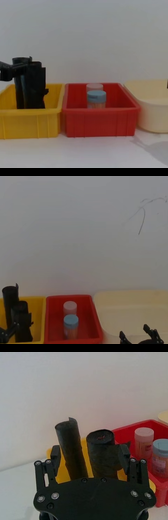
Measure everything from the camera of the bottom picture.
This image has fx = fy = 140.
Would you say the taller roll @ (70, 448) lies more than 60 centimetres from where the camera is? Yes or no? No
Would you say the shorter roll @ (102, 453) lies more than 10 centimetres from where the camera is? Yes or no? Yes
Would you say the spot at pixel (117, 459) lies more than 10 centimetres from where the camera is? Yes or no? Yes
